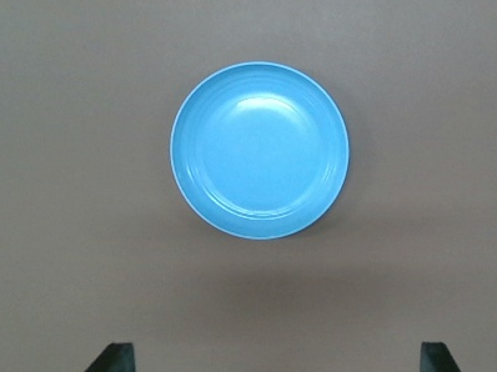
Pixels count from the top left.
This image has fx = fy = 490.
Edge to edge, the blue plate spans 19.7 cm.
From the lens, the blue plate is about 55.4 cm away.
